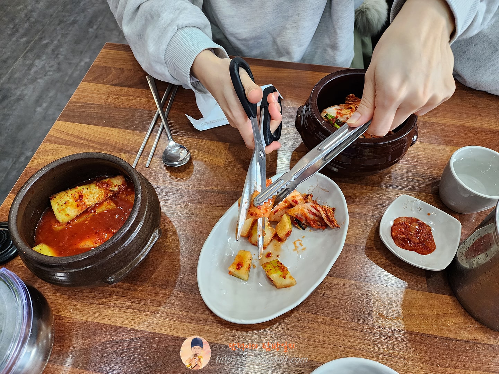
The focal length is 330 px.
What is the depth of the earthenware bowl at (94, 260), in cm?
39.5
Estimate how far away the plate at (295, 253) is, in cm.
41.0
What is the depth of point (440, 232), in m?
0.398
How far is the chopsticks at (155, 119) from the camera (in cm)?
54.0
